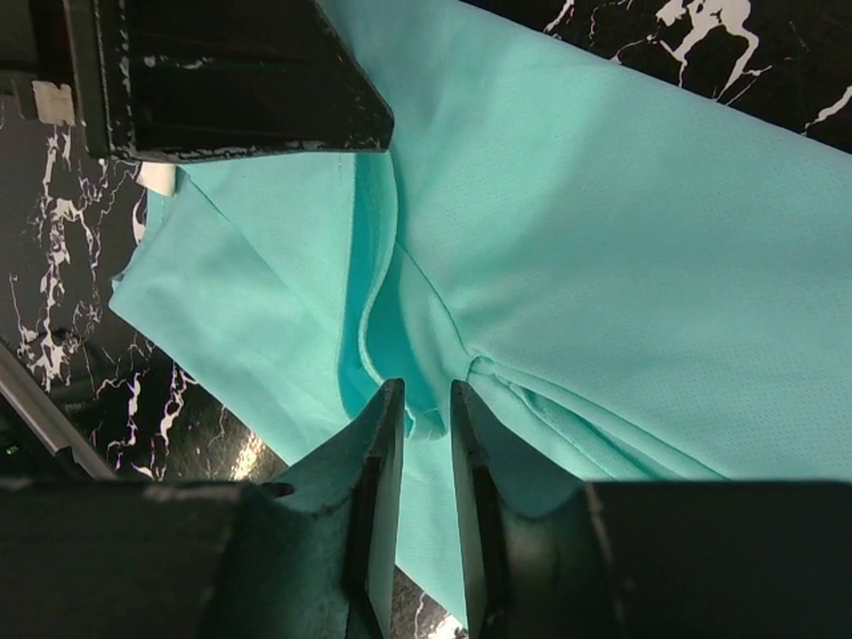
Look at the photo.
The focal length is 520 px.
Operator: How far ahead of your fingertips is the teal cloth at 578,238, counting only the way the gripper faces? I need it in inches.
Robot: 2.0
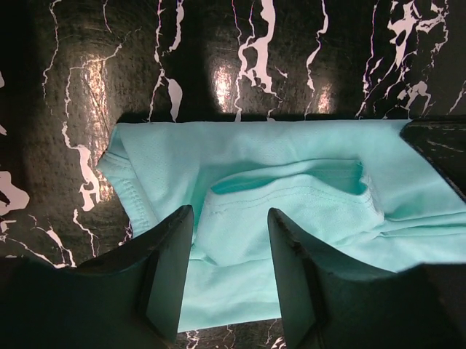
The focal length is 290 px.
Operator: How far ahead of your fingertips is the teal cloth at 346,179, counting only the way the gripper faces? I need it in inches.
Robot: 2.1
